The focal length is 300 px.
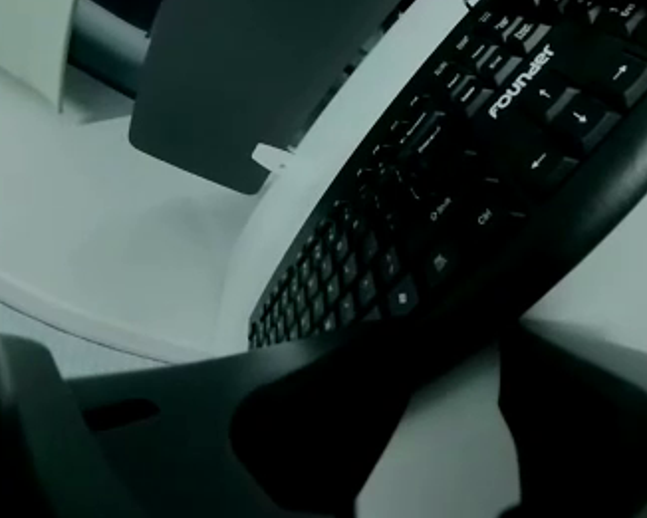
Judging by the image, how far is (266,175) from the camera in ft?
1.764

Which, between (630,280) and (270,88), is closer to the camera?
(630,280)

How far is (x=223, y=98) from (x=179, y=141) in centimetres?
11.8

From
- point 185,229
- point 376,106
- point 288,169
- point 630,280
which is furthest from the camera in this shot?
point 185,229

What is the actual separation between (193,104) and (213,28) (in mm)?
120

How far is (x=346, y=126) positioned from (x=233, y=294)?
402 millimetres

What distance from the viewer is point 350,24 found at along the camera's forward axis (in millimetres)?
302

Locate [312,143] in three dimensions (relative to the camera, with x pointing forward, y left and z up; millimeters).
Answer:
(415, 22, 157)

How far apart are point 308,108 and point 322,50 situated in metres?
0.092

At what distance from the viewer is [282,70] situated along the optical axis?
36.4 cm

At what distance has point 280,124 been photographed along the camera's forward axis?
17.36 inches

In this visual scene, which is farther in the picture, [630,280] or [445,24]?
[445,24]

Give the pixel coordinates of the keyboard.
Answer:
[546,96]

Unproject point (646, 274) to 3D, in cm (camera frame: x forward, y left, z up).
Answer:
(5.6, -9.1, -1.2)

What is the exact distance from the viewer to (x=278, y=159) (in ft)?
1.614

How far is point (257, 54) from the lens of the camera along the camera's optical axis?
13.65 inches

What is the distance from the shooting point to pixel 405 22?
0.883 ft

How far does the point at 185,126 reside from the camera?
450 mm
